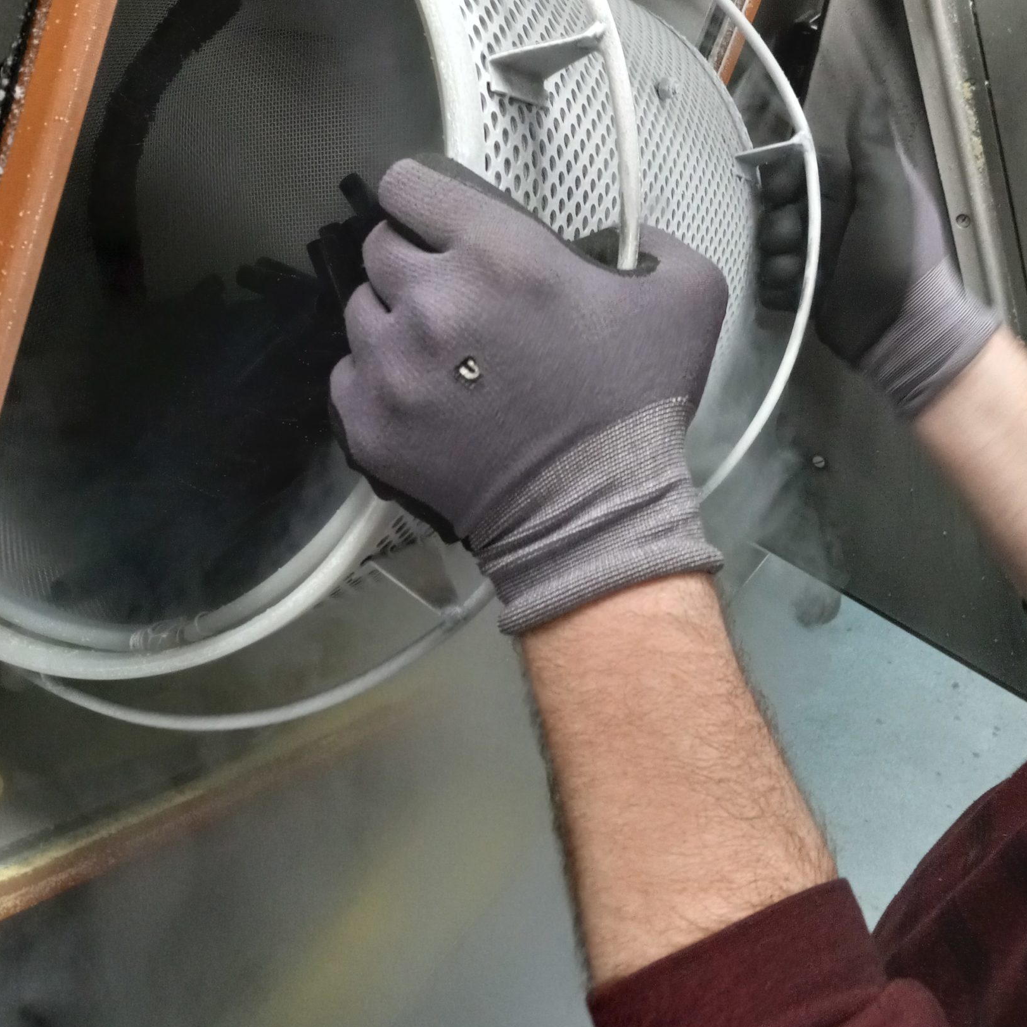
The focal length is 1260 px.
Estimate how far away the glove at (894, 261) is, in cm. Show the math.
Edge pixels: (775, 159), (919, 413)
Actual size: about 16.7 cm
Size in pixels = sqrt((919 - 775)^2 + (413 - 159)^2) = 292 px
Distance from the camera = focal length * actual size / size in pixels = 1260 * 16.7 / 292 = 72.1 cm
